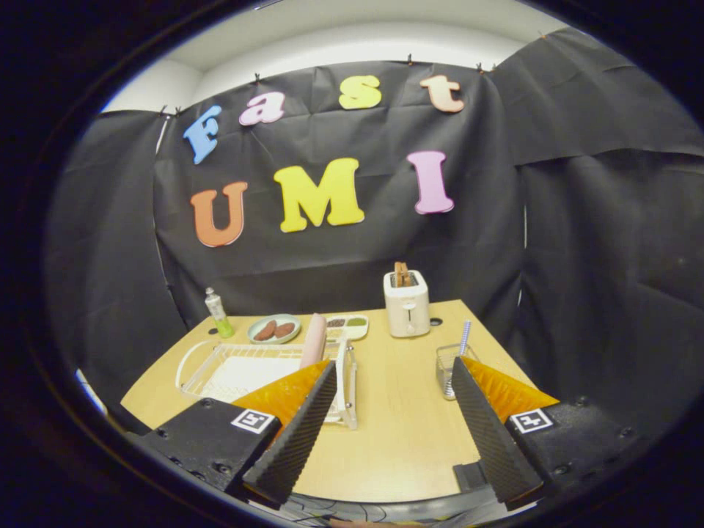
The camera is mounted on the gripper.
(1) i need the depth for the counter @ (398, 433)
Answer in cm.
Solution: About 30.6 cm.
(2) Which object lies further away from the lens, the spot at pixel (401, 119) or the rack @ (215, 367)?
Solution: The spot at pixel (401, 119).
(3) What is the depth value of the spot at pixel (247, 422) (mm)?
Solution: About 61 mm.
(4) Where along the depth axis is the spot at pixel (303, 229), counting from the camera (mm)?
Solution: About 951 mm.
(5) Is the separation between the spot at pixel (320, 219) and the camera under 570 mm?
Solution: Nope.
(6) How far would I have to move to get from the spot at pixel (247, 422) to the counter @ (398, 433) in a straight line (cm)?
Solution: About 38.4 cm.
